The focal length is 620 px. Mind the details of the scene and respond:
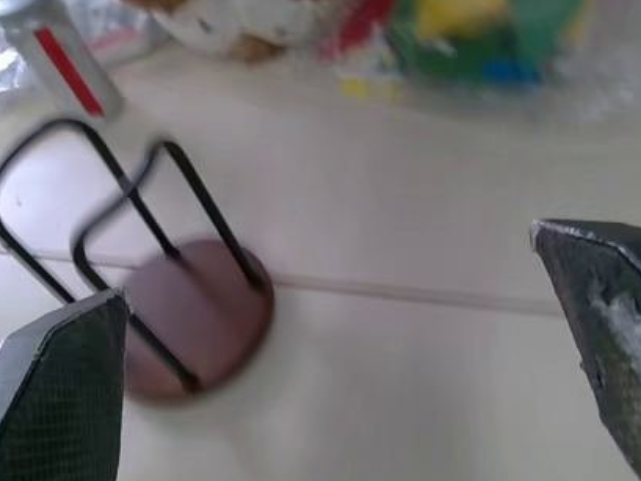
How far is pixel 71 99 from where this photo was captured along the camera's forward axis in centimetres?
45.0

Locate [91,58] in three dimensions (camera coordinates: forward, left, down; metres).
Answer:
(0.446, 0.169, -0.135)

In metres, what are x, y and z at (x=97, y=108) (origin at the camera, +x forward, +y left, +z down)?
(0.455, 0.168, -0.099)

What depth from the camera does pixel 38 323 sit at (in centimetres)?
7.8

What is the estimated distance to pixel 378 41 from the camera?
384mm

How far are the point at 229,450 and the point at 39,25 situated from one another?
31.7cm

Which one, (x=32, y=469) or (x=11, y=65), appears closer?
(x=32, y=469)

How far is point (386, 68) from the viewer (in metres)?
0.394

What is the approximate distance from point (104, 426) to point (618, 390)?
0.068 m

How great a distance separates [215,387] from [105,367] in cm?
21.1

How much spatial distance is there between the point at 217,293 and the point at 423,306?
0.106 m

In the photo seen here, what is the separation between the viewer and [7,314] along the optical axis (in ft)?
1.155

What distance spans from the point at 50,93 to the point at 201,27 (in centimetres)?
13.7

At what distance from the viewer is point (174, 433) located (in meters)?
0.278

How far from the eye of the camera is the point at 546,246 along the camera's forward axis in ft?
0.327

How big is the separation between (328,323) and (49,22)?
29.2 cm

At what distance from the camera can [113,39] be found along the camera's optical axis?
1.637 ft

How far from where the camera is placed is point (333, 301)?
306 mm

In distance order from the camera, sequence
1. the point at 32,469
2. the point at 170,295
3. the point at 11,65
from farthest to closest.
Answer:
the point at 11,65, the point at 170,295, the point at 32,469

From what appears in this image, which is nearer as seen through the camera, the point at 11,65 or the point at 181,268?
the point at 181,268

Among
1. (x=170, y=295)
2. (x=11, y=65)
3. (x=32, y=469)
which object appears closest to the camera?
(x=32, y=469)

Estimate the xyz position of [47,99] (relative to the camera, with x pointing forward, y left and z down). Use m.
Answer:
(0.487, 0.221, -0.115)

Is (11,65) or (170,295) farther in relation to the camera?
(11,65)
